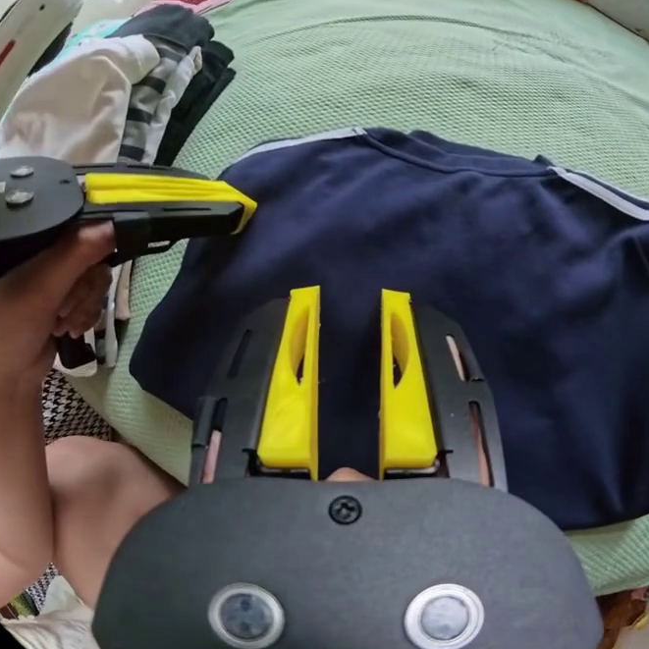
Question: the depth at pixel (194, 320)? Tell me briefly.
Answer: Pixel (194, 320) sits 8.1 inches from the camera.

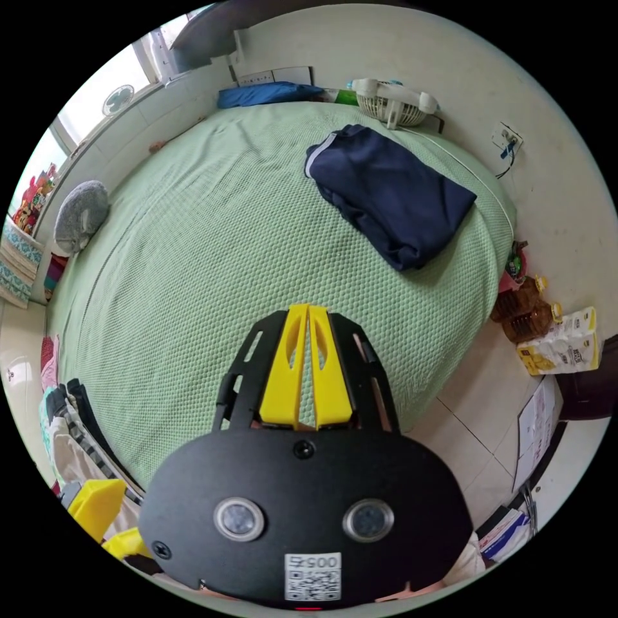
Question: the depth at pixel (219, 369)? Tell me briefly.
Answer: Pixel (219, 369) sits 8.3 inches from the camera.

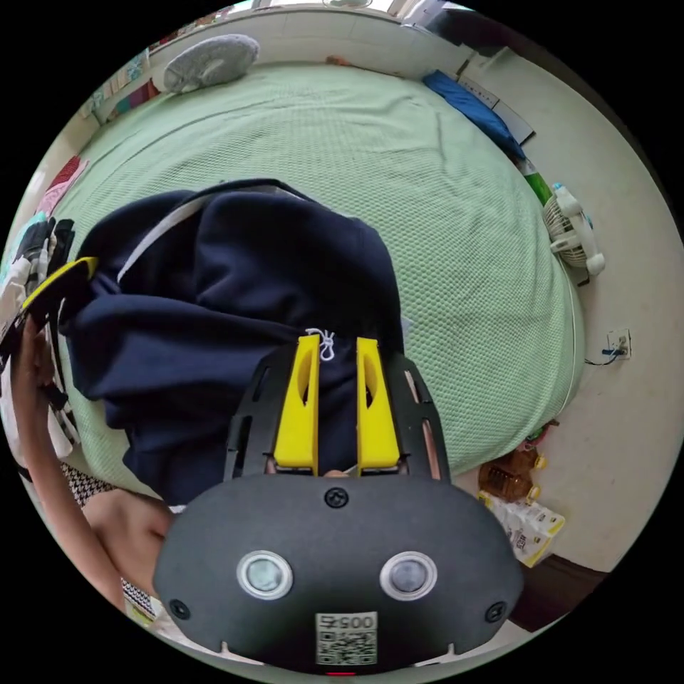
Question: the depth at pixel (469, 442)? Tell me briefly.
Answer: Pixel (469, 442) sits 9.3 inches from the camera.

